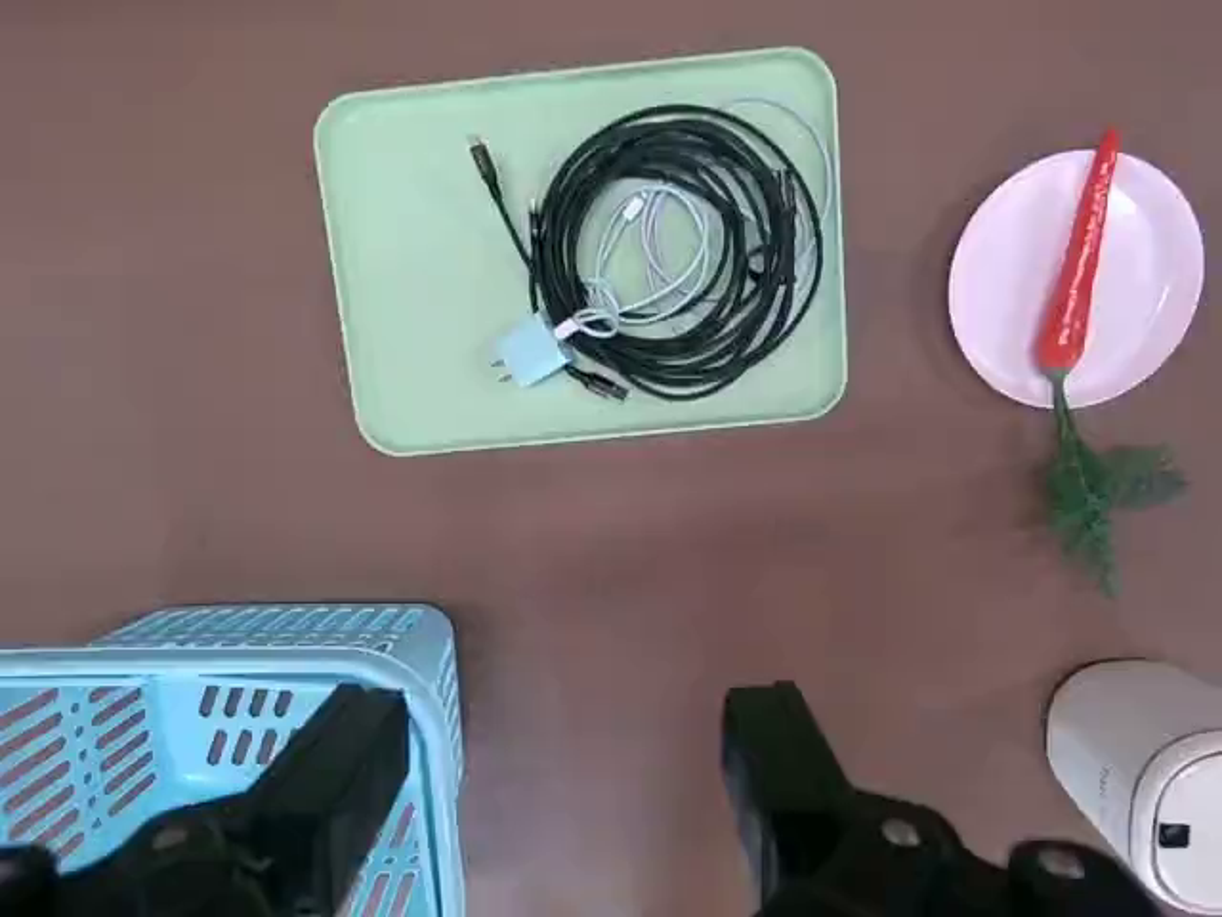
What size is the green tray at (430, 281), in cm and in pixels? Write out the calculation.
True size ~ 38.0 cm
Edges: (334, 275), (840, 229)
Size in pixels = sqrt((840 - 334)**2 + (275 - 229)**2) = 508 px
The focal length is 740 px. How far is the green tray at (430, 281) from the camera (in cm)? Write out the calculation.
Distance = focal length * true size / size in pixels = 740 * 38.0 / 508 = 55.4 cm
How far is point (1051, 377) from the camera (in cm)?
55.2
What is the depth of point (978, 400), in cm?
56.8
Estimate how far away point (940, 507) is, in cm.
58.3
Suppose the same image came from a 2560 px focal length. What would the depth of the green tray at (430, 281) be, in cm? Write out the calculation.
Distance = focal length * true size / size in pixels = 2560 * 38.0 / 508 = 191.5 cm
